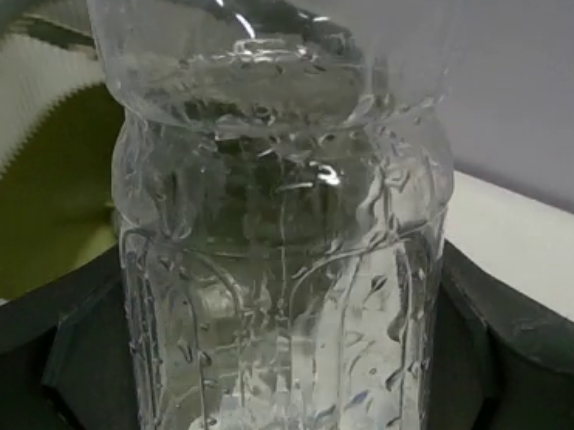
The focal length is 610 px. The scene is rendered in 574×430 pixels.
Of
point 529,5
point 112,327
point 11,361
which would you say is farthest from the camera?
point 529,5

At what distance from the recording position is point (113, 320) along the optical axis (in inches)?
4.11

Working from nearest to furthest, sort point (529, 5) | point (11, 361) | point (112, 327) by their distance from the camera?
1. point (11, 361)
2. point (112, 327)
3. point (529, 5)

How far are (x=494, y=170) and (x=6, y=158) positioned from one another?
0.529 m

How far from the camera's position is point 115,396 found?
10.7 centimetres

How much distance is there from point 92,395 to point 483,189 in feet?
2.244

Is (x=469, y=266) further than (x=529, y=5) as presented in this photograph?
No

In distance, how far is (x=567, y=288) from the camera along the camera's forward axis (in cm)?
67.0

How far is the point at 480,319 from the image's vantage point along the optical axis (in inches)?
3.37

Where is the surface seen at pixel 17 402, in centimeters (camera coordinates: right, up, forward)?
(-3.1, -2.2, 7.3)

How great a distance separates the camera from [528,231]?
2.301ft

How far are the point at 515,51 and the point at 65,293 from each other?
56.3cm

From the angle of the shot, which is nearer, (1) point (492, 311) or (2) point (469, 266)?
(1) point (492, 311)

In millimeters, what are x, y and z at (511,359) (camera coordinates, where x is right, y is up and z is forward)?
(25, -16, 67)

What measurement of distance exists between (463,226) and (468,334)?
0.633 meters

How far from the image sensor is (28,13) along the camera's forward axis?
0.388 metres

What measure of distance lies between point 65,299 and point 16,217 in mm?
404

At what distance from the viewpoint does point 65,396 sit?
0.282ft

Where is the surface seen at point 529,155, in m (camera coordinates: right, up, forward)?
(0.277, 0.068, 0.676)

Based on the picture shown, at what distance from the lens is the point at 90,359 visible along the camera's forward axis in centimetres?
9.5

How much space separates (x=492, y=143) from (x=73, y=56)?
18.16 inches

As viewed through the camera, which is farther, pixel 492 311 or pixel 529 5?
pixel 529 5

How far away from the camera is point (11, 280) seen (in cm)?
46.8
